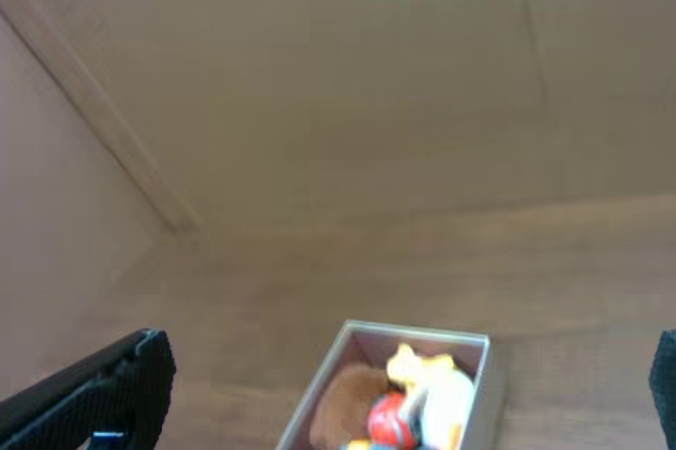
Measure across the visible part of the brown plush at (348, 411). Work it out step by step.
Actual span ≈ 5.4 cm
Edge pixels: (321, 400), (366, 418)
Apparent span = √((366 − 321)² + (418 − 400)²) = 48 px
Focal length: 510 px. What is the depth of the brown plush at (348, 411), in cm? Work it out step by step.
Distance = focal length × actual span ÷ apparent span = 510 × 5.4 ÷ 48 = 57.4 cm
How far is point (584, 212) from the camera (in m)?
0.800
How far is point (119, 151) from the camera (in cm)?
107.7
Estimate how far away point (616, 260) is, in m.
0.701
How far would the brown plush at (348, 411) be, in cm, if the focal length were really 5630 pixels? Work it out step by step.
Distance = focal length × actual span ÷ apparent span = 5630 × 5.4 ÷ 48 = 633.4 cm
